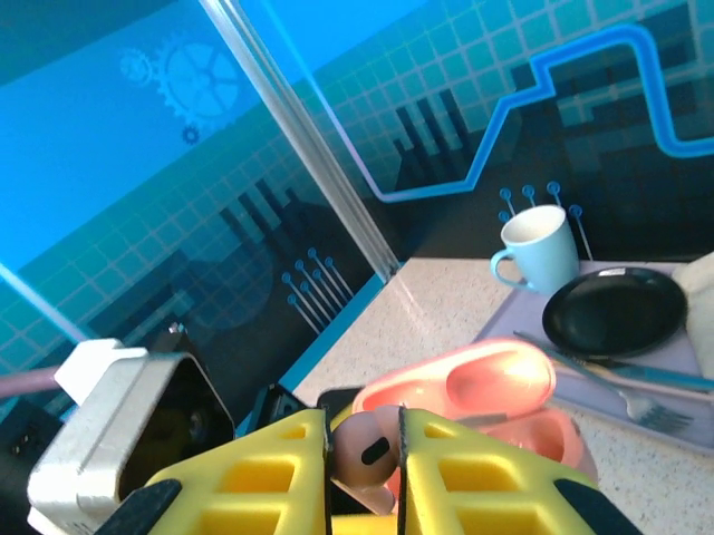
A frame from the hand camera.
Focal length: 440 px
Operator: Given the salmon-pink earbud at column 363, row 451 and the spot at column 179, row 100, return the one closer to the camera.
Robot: salmon-pink earbud at column 363, row 451
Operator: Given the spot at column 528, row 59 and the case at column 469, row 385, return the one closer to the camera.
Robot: case at column 469, row 385
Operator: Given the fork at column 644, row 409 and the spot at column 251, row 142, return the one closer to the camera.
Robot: fork at column 644, row 409
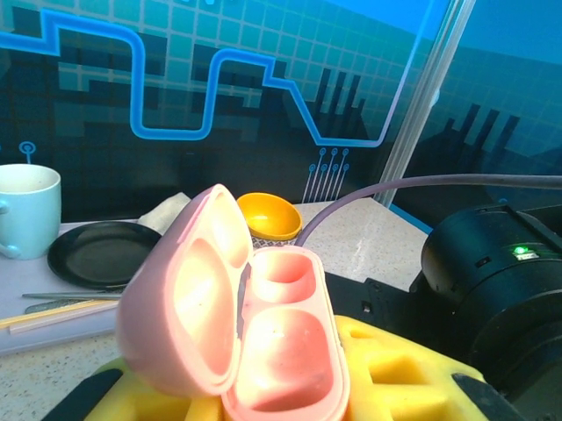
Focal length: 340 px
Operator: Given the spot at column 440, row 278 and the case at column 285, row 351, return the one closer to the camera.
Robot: case at column 285, row 351
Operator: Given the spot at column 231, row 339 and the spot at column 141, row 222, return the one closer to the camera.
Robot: spot at column 231, row 339
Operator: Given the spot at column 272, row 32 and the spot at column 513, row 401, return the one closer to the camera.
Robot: spot at column 513, row 401
